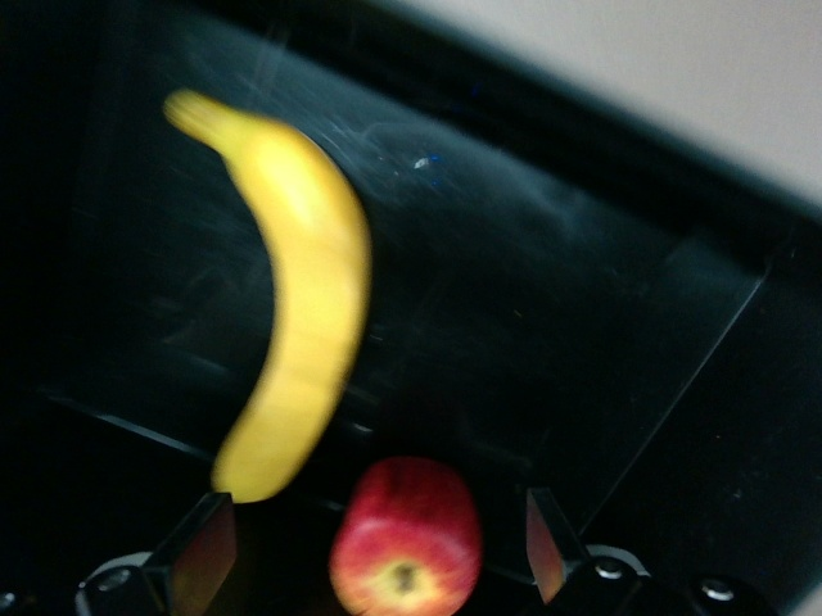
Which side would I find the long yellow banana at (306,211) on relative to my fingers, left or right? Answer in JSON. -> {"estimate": "left"}
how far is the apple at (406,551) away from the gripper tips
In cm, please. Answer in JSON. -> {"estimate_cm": 6.1}
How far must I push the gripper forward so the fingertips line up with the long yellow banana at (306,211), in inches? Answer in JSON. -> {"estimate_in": 1.4}
